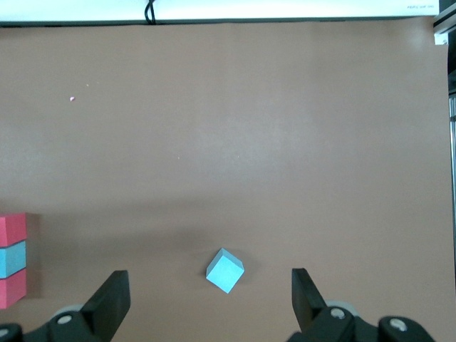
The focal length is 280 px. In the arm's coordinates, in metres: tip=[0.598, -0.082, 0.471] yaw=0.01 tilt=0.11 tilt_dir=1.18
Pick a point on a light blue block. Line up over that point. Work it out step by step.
Light blue block: pixel (225, 270)
Spot straight below the gripper: (214, 195)
Error right in the image ≈ 0.021 m
Error up in the image ≈ -0.155 m
Image right, in the arm's axes = (cos(yaw), sin(yaw)) = (cos(0.01), sin(0.01)) = (1.000, 0.010)
Image up, in the arm's axes = (-sin(yaw), cos(yaw)) = (-0.010, 1.000)
Move = error right × image right + error up × image up = 0.021 × (1.000, 0.010) + (-0.155) × (-0.010, 1.000) = (0.023, -0.155) m
New position = tip + move = (0.598, -0.082) + (0.023, -0.155) = (0.621, -0.237) m
Distance to move = √(0.023² + (-0.155)²) = 0.157 m
Lined up already (within 0.02 m)? 0.157 ≥ 0.02, so no
